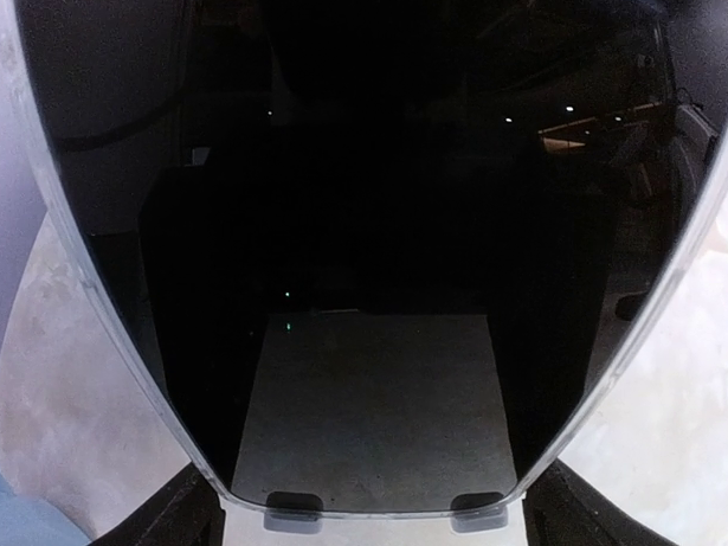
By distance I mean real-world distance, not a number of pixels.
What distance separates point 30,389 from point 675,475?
0.289 m

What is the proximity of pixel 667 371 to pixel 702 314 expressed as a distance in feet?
0.119

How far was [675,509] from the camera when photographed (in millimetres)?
123

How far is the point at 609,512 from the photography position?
6.1cm

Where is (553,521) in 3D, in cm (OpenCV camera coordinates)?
(4.1, 5.4, 7.4)

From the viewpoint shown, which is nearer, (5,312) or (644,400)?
(644,400)

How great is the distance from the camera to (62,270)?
0.163 metres

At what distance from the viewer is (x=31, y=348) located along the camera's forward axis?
152 mm

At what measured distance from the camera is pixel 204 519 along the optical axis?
0.264ft

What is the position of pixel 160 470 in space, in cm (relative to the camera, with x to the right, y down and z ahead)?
(-7.9, 7.6, 13.7)

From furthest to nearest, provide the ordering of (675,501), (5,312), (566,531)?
(5,312) > (675,501) > (566,531)

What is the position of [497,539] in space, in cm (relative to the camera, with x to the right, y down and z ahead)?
(4.9, 9.7, 12.6)

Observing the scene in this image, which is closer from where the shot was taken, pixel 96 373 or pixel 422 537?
pixel 422 537

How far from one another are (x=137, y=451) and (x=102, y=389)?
1.21 inches

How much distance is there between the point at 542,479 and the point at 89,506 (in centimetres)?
17.2

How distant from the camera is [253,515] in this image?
5.17 inches

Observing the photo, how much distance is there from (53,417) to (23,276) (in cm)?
7.4

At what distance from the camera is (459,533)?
0.128 metres

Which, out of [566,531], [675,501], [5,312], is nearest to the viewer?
[566,531]

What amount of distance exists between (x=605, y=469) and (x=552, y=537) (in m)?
0.076

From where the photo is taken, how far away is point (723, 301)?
150 mm

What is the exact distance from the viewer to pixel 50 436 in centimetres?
14.0

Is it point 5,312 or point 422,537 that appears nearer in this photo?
point 422,537
